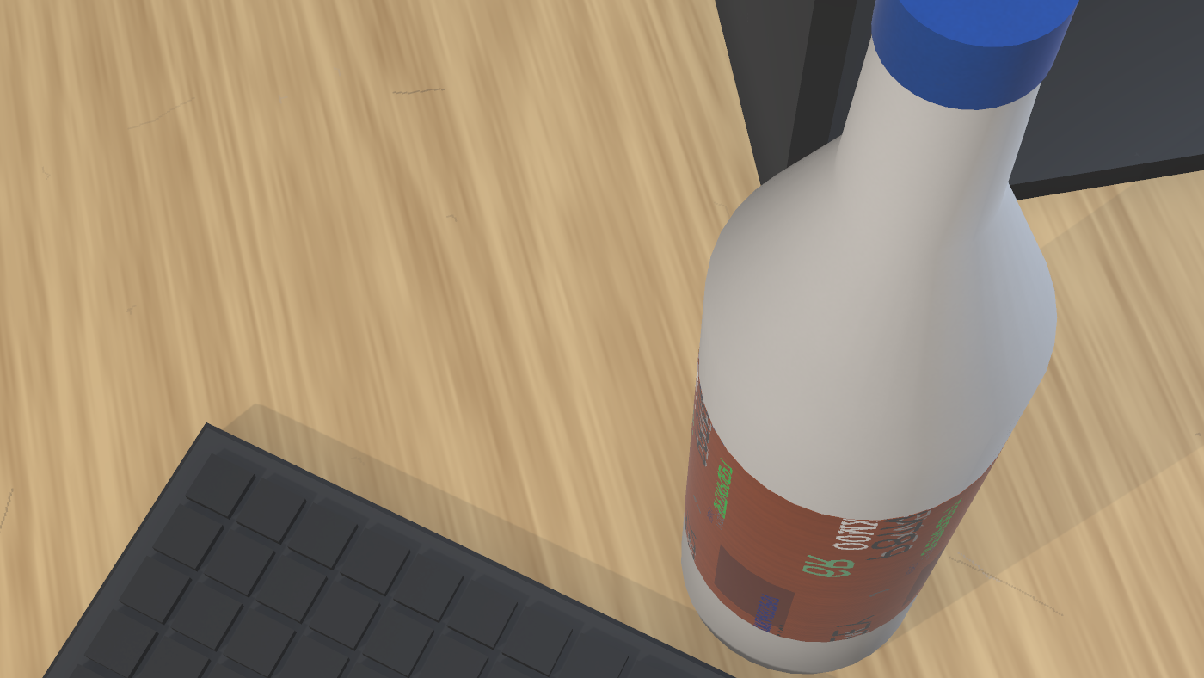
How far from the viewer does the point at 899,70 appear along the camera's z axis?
0.26 metres

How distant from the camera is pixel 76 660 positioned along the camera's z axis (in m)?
0.49

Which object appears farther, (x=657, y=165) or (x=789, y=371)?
(x=657, y=165)

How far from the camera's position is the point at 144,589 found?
1.642 ft

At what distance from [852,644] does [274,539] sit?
7.13 inches

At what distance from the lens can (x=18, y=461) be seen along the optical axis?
0.54 m

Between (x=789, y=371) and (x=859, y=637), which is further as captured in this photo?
(x=859, y=637)

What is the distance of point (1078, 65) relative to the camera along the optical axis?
58.2cm

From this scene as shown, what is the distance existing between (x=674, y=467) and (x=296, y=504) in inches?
4.84

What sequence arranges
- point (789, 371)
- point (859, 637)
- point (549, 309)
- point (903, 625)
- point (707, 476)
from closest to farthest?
1. point (789, 371)
2. point (707, 476)
3. point (859, 637)
4. point (903, 625)
5. point (549, 309)

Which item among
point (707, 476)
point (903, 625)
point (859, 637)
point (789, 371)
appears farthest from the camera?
point (903, 625)

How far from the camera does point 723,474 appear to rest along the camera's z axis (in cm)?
38.9

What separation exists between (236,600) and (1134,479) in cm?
29.1

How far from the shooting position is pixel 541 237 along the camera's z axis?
0.57 metres

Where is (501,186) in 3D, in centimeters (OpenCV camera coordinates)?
(-3.6, -5.5, 57.9)

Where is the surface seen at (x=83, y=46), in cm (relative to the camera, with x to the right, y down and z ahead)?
(-19.5, -11.0, 60.8)

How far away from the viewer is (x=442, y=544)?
1.668 ft

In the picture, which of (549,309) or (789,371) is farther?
(549,309)

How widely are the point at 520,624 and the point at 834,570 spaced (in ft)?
0.42

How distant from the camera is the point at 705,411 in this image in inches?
14.99

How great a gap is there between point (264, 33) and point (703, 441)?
0.29 metres

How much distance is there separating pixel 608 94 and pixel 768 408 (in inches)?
11.01

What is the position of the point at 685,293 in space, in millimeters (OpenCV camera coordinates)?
(29, -16, 560)
